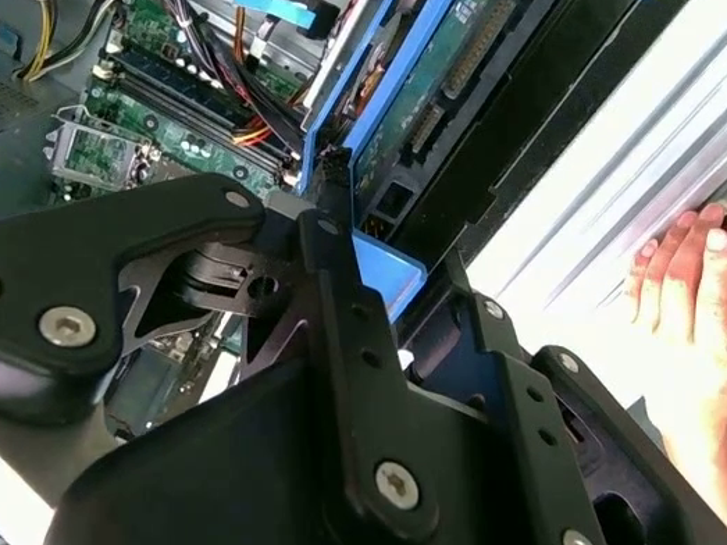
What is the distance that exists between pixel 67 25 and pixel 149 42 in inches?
2.49

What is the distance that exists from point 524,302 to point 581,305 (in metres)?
0.05

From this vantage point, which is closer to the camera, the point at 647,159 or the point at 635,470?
the point at 635,470

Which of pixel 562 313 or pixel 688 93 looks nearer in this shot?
pixel 688 93

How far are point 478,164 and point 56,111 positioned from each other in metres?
0.36

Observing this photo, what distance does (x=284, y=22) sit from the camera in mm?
372

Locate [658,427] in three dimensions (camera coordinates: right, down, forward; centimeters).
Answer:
(25.5, 13.4, 49.1)

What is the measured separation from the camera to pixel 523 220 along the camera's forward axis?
434mm

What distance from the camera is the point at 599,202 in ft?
1.39

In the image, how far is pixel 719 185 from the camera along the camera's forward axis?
0.41m

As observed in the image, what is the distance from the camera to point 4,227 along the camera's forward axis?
0.237 ft

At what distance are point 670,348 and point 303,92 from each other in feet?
1.09

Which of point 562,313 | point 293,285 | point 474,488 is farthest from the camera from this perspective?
point 562,313

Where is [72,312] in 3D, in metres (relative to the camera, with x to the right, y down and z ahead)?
(-0.036, 0.005, 0.067)

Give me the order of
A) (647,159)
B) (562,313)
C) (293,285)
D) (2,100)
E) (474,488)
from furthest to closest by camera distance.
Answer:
(562,313), (647,159), (2,100), (293,285), (474,488)

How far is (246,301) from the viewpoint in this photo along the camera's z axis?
115 millimetres

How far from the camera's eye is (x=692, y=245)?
40.0 cm

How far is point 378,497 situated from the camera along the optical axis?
0.06 meters

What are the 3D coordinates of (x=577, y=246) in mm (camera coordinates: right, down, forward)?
(170, -21, 445)

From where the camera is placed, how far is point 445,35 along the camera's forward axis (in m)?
0.12

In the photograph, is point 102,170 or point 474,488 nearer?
point 474,488

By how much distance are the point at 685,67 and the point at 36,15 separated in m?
0.45

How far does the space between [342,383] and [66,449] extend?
0.113ft
